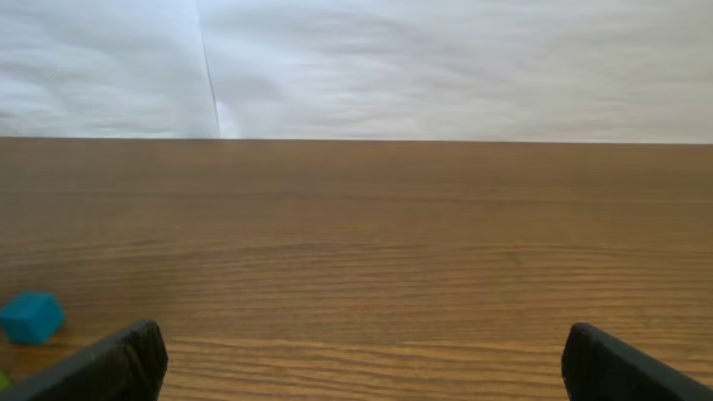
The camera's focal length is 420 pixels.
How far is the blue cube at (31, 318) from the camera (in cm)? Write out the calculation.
Actual size ≈ 3.8 cm
Opposite edges: (15, 299), (48, 337)
Size in the image = √((48 − 15)² + (337 − 299)²) = 50 px
Depth = focal length × actual size ÷ size in the image = 420 × 3.8 ÷ 50 = 31.9 cm
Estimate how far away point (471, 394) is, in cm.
27.8
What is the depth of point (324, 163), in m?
0.570
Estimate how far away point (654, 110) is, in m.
0.598
